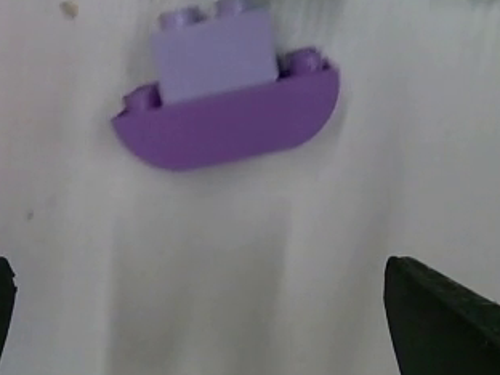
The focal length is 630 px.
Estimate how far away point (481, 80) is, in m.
0.19
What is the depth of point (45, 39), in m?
0.20
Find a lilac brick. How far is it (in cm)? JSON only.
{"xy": [225, 53], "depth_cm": 17.3}
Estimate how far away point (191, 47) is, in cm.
17.4
